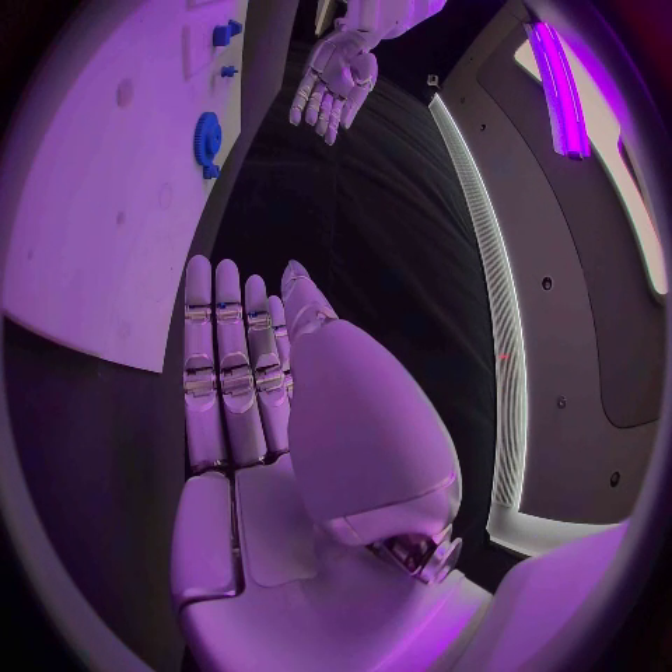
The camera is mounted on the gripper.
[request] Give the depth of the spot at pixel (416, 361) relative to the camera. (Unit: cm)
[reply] 83.2 cm
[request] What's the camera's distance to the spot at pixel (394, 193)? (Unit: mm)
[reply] 966 mm
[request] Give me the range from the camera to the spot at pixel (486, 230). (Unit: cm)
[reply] 122.4 cm
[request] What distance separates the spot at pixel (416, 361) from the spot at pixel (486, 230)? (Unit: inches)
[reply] 52.5 in
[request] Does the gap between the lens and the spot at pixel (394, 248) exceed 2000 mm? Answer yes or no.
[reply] no
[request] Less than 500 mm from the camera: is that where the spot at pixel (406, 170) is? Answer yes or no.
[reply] no
